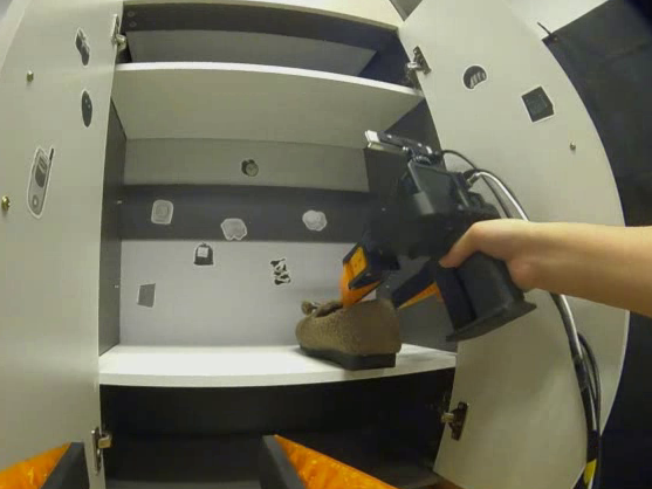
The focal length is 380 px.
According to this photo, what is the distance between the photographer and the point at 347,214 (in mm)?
835

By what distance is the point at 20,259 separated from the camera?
0.168 meters

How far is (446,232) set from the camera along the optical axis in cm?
33.4

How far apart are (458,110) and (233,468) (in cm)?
67.0

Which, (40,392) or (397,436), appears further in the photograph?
(397,436)

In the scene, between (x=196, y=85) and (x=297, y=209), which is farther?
(x=297, y=209)

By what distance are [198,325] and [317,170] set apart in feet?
1.502

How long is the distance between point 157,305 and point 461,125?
661 mm

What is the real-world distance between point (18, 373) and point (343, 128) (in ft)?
2.332

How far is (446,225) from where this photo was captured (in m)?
0.329

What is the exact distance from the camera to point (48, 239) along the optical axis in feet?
0.714

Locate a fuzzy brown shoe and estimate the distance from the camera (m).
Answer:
(350, 331), 0.430 m

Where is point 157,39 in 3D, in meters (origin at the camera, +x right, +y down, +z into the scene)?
(-0.269, -0.459, 0.568)

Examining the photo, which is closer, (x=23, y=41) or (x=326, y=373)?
(x=23, y=41)

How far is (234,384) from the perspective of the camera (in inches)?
15.34

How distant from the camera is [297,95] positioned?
1.919ft

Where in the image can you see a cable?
[591,446]

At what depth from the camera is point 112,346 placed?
0.542 meters

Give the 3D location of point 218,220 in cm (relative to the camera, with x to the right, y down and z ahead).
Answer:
(-21.6, -5.6, 73.3)
